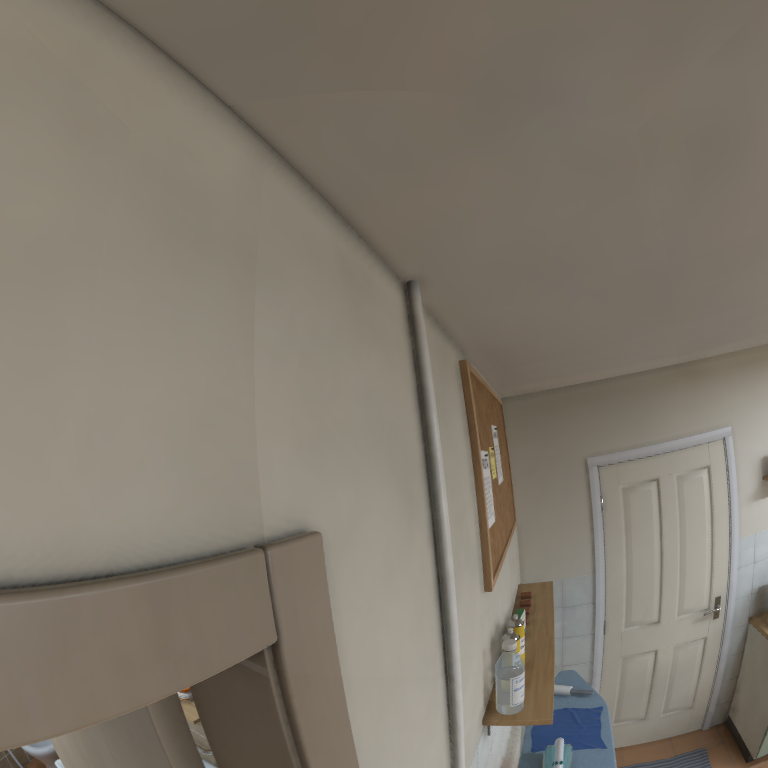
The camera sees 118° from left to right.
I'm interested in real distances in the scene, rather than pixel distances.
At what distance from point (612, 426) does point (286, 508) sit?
195.1 cm

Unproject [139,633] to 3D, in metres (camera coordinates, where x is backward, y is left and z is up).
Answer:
(-0.110, 0.105, -0.107)

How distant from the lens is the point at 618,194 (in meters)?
0.382

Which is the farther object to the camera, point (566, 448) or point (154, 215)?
point (566, 448)

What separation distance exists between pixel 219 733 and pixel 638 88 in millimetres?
684

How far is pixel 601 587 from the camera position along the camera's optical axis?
5.119 ft

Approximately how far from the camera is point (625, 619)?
4.838 ft

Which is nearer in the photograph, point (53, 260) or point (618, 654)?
point (53, 260)

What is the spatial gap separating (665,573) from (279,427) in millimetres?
2219

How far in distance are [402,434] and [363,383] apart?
4.48 inches

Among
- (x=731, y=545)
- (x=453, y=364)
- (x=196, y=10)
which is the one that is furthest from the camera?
(x=731, y=545)

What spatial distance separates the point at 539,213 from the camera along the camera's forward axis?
435 millimetres

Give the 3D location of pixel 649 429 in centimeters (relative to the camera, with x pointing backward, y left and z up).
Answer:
(-162.2, -140.7, -24.1)

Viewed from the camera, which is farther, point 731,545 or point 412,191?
point 731,545

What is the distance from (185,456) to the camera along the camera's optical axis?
177 millimetres

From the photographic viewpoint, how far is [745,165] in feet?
0.880

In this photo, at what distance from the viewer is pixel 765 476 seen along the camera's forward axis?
4.040ft

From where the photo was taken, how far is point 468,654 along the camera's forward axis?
609 millimetres

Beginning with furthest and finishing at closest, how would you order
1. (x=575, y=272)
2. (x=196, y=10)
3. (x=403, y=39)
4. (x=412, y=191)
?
(x=575, y=272) > (x=412, y=191) > (x=403, y=39) > (x=196, y=10)

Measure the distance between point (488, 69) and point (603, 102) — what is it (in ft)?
0.415

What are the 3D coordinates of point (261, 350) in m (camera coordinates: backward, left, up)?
(-0.253, 0.087, 0.024)

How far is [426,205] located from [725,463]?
214.9 cm

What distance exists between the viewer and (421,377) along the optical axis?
0.571m
